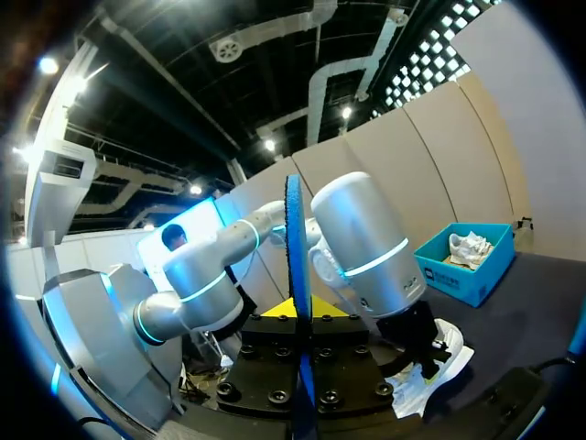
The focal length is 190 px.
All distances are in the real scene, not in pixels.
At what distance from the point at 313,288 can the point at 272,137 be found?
516.6 cm

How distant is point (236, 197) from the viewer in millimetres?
2037

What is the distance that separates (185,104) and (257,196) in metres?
3.269

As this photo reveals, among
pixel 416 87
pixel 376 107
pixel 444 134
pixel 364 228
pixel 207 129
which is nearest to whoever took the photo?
pixel 364 228

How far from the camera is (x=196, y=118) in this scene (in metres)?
3.560

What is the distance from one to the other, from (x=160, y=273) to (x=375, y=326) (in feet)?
6.481

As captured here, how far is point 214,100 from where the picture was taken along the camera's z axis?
333.9cm

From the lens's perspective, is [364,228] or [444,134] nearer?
[364,228]

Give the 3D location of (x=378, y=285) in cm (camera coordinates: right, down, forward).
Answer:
(8.5, 7.1, 20.7)

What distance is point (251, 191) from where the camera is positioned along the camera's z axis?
201.3 centimetres

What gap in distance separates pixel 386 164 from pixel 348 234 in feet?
6.542

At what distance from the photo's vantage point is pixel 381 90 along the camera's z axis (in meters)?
4.378

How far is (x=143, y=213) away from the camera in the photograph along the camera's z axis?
181.81 inches

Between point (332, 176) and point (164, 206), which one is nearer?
point (332, 176)

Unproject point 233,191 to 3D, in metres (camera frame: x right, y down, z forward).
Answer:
(-0.809, -0.384, 2.034)

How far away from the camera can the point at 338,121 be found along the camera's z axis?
5488 millimetres

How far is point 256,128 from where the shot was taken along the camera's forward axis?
5106mm

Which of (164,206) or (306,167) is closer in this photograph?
(306,167)

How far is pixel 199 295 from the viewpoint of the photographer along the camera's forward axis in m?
0.301

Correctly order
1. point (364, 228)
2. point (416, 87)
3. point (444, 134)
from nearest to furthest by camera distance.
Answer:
point (364, 228) < point (444, 134) < point (416, 87)

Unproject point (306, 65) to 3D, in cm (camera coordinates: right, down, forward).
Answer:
(0.4, -374.4, 337.3)

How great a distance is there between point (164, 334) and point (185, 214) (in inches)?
63.54

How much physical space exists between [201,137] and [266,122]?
6.525 feet
